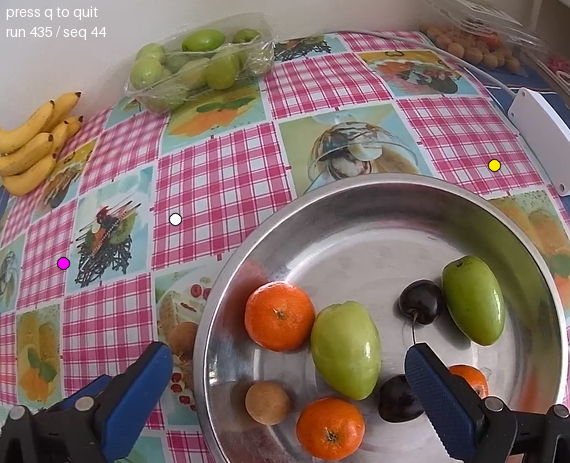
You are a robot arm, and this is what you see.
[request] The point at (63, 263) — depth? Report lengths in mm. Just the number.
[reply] 235
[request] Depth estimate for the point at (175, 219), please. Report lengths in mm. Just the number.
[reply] 227
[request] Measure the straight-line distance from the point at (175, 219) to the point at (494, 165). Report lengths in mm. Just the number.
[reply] 289
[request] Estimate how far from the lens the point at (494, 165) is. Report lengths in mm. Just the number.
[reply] 199
